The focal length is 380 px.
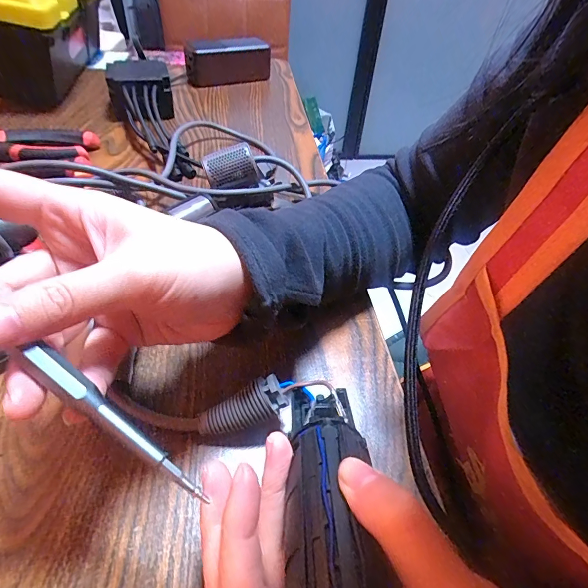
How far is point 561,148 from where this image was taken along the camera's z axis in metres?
0.14

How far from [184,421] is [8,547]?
0.296 feet

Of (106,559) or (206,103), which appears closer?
(106,559)

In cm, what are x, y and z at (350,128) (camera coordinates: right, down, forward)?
(24.3, -71.1, 164.1)

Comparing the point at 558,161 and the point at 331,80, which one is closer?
the point at 558,161

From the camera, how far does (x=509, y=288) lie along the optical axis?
172 millimetres

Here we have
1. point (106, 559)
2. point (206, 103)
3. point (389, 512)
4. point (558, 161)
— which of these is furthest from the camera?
point (206, 103)

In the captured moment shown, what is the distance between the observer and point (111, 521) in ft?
0.60

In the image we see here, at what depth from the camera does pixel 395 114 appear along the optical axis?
6.123 feet

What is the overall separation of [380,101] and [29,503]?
1905 millimetres

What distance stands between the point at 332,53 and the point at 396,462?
152.6 cm

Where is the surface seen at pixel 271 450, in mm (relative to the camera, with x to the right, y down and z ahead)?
(-9, 61, 149)

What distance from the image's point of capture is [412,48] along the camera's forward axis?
1670 mm

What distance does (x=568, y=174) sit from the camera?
0.14 m

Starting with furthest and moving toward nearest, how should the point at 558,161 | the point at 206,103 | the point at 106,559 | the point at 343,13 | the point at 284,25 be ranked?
the point at 343,13 → the point at 284,25 → the point at 206,103 → the point at 106,559 → the point at 558,161

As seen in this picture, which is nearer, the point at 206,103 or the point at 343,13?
the point at 206,103

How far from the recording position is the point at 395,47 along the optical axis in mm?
1607

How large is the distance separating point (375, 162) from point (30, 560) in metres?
1.96

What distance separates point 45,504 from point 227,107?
1.649ft

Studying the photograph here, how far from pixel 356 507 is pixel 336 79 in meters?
1.61

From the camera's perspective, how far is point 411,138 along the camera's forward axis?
199.0 cm

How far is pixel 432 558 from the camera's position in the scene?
105mm

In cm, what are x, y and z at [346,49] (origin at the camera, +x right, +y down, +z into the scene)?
(19.6, -90.8, 142.2)
